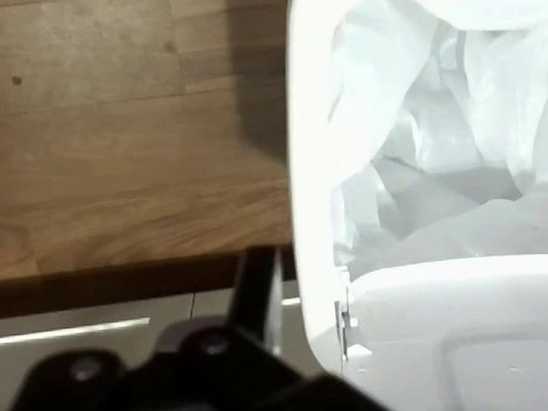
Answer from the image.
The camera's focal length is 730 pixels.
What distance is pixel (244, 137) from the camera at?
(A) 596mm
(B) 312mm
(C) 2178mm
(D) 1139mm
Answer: D
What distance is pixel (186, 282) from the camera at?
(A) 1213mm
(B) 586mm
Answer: A
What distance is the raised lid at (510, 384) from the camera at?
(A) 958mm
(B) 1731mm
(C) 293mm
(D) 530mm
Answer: D
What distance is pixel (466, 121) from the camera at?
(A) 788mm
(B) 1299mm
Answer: A
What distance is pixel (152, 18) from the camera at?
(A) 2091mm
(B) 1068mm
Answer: B
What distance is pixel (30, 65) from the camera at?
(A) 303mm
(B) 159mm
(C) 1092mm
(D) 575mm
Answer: C
